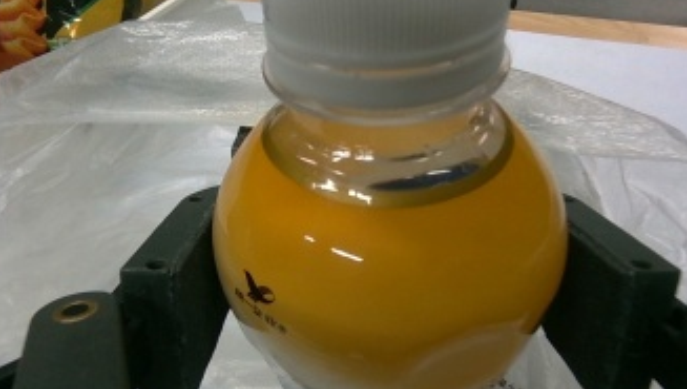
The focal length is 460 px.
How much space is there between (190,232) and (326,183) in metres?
0.030

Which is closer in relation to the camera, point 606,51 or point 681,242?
point 681,242

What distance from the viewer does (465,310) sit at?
0.059m

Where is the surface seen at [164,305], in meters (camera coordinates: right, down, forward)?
(-0.027, 0.017, 0.069)

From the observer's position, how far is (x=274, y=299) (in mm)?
63

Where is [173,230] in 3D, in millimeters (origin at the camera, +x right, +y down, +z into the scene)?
(-30, 6, 80)

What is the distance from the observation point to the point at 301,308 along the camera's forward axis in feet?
0.199

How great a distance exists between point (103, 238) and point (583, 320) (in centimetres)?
23.1

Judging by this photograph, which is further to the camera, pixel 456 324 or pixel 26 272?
pixel 26 272

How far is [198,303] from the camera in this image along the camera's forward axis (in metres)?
0.077

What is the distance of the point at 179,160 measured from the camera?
275mm

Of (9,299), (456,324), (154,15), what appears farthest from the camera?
(154,15)

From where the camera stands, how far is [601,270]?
0.238 feet

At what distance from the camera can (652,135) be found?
0.888ft

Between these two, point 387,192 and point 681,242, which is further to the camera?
point 681,242

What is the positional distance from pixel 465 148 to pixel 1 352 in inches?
8.84

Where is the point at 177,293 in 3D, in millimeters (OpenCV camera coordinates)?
(-25, 15, 69)

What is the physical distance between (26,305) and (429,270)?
0.741 feet

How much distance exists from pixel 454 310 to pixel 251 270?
0.029 metres

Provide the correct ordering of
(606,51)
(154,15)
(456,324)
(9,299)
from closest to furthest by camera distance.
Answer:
(456,324), (9,299), (154,15), (606,51)

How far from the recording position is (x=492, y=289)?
2.36 inches

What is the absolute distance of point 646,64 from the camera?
328 millimetres
